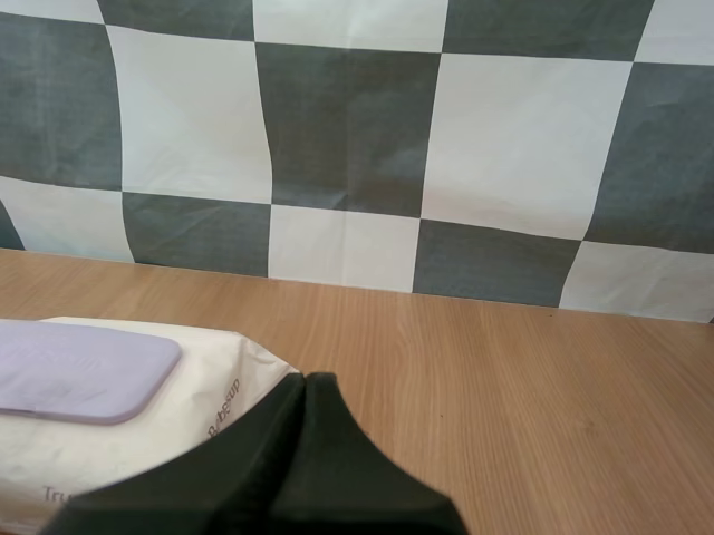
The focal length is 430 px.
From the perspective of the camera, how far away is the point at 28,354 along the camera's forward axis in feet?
0.734

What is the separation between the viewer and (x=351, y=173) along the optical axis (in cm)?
42.2

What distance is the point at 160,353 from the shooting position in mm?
240

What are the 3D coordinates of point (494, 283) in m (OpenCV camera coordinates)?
(0.143, 0.012, 0.457)

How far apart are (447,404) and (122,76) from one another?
41.4 centimetres

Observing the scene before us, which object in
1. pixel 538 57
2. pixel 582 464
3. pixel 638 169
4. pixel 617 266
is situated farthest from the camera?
pixel 617 266

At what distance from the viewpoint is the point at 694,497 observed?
273 mm

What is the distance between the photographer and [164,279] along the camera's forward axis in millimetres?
450

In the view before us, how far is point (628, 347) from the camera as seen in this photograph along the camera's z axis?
0.410 meters

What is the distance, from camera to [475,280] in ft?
1.502

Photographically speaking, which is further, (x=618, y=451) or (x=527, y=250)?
(x=527, y=250)

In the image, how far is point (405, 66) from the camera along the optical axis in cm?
36.1

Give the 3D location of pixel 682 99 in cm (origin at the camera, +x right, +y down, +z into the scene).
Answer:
(26.6, -14.2, 35.3)

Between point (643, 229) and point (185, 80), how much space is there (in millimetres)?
448

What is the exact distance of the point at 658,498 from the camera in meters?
0.269

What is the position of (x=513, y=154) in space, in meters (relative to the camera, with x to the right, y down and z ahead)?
(0.139, -0.106, 0.389)

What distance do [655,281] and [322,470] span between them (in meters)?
0.478

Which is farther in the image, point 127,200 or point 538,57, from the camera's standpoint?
point 127,200

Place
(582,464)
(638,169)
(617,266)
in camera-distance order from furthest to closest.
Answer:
(617,266), (638,169), (582,464)

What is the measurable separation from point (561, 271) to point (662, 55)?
0.662 feet

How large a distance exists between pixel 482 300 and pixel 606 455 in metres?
0.197

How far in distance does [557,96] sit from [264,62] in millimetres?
252

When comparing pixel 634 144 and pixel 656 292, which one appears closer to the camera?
pixel 634 144
